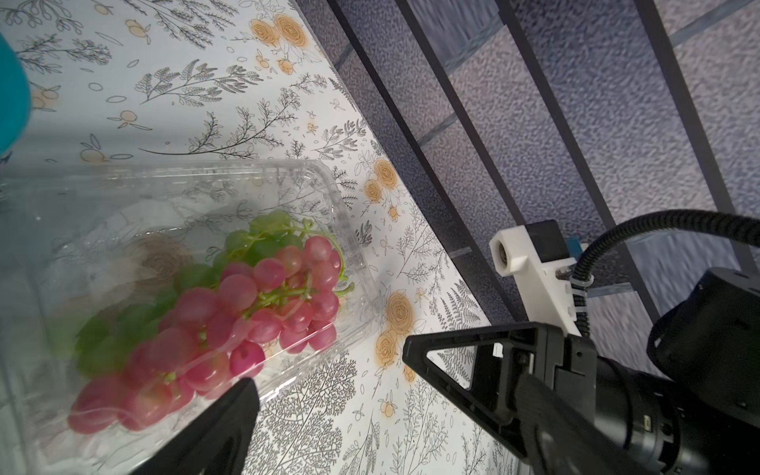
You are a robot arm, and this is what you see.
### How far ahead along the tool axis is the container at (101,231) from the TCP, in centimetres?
8.3

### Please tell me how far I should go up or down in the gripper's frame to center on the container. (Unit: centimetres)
1.8 up

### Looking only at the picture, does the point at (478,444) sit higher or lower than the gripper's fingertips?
lower

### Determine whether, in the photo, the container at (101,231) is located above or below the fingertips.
above

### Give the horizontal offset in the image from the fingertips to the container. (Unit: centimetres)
17.1 to the left

